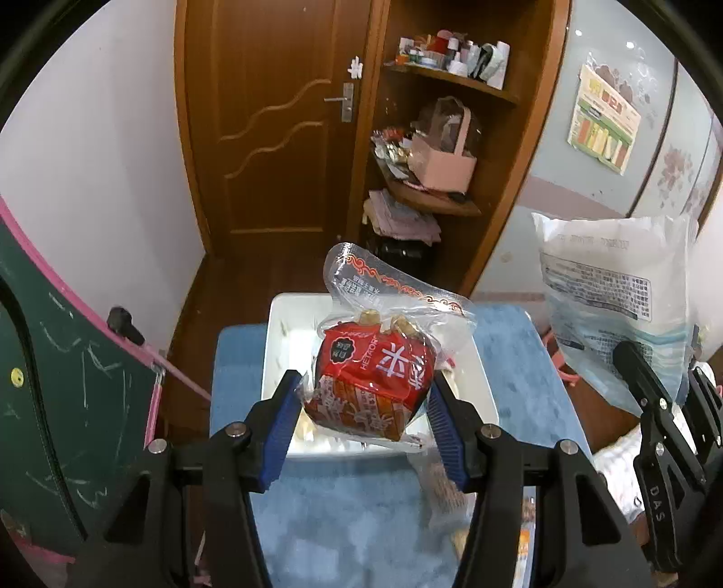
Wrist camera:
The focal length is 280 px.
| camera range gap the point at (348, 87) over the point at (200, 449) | 33.8 inches |
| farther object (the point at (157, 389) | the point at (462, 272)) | the point at (462, 272) |
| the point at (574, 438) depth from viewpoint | 14.9 inches |
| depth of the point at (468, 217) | 35.6 inches |
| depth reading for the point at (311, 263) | 63.7 inches |
